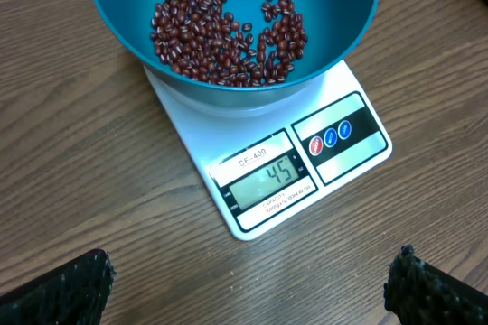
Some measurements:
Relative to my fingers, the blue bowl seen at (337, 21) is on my right.
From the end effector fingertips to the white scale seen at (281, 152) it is 14.1 centimeters.
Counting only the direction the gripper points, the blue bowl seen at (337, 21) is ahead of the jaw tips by 16.2 centimeters.
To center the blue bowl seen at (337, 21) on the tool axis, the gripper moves 5.9 centimeters right and 7.2 centimeters up.
